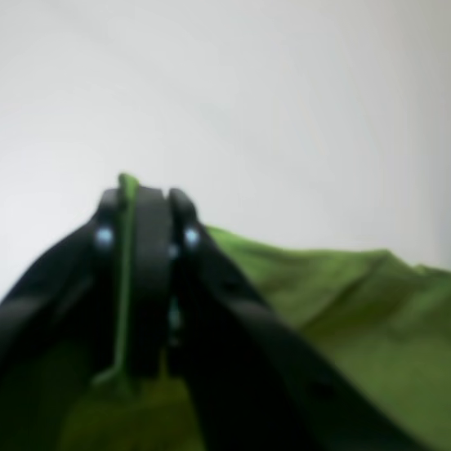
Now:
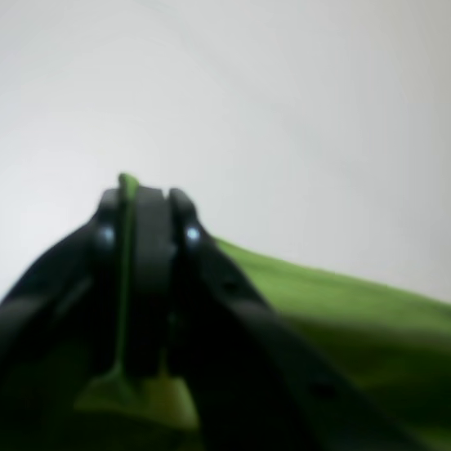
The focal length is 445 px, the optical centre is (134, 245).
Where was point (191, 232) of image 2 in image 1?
on the gripper
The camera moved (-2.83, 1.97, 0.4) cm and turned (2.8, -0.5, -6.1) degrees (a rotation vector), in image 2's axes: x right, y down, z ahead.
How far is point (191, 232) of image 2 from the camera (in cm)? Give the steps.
Match in image 1: it moves with the camera, so can't triangulate
Depth ≈ 10.3 cm
